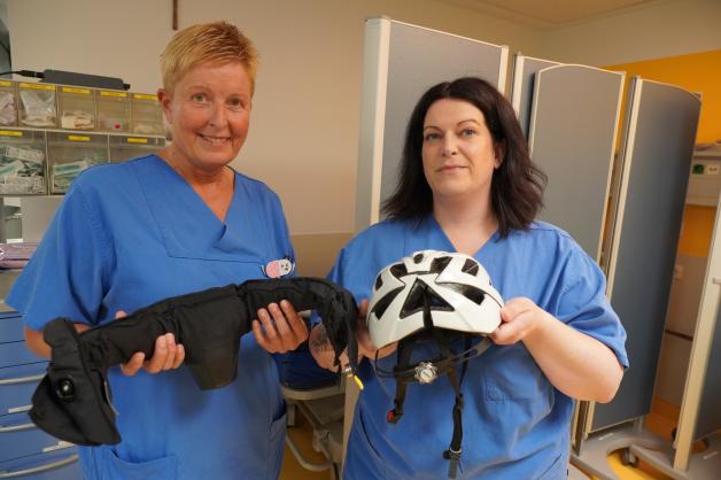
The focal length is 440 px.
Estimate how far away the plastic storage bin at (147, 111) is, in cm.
222.9
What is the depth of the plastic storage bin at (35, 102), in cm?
199.5
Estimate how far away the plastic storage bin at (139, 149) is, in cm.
227.7
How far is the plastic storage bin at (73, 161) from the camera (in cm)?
212.7
